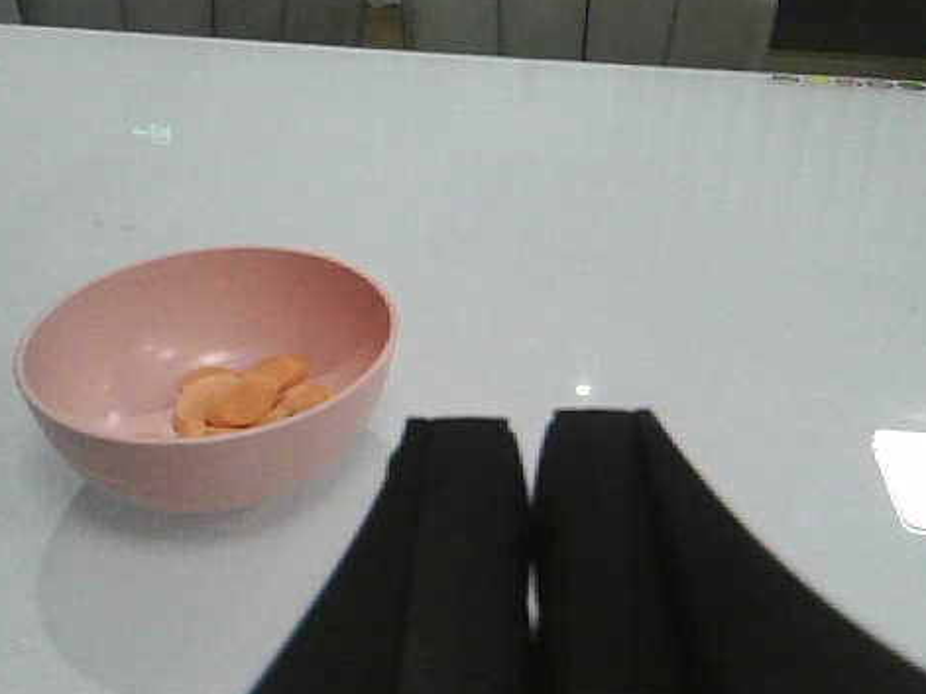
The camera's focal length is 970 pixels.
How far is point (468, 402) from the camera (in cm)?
42.4
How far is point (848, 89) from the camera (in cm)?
86.7
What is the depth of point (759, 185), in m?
0.661
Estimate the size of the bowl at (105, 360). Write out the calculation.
Physical size ≈ 12.1 cm
Edge pixels: (16, 380), (384, 380)
Size in pixels = 384 - 16 = 368 px
